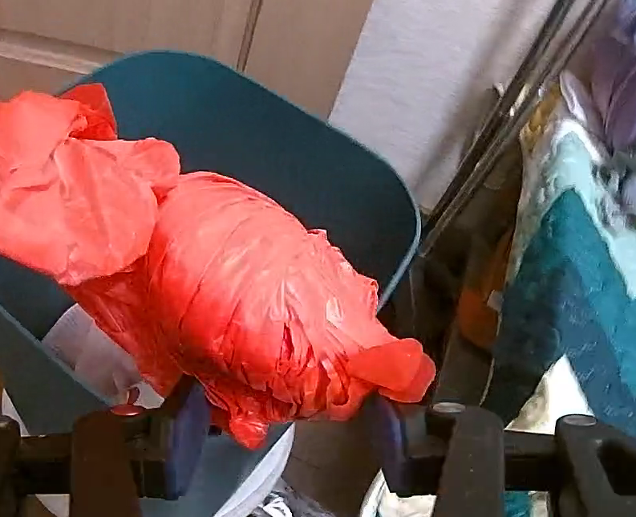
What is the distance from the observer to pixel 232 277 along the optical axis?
0.406 feet

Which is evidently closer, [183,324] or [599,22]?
[183,324]

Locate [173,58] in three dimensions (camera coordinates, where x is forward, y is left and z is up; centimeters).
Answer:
(37.8, 9.5, 13.3)

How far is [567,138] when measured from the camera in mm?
599

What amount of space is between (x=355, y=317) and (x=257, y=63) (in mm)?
619

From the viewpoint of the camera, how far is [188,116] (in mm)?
411

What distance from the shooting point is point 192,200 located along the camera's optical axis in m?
0.129

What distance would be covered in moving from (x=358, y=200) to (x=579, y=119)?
37.0cm

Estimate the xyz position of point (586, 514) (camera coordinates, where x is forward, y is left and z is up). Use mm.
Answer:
(68, -35, -34)

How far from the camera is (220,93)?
1.297 feet

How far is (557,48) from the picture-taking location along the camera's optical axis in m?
0.603

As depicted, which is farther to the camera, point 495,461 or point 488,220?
point 488,220

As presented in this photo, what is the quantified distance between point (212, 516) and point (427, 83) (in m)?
0.597

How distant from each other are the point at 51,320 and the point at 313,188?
220 millimetres

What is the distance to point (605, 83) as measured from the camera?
1.913 feet

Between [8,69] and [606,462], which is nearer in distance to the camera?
[606,462]

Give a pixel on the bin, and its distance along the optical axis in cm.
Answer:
(294, 137), 39.0 cm

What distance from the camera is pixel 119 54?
70.3 centimetres
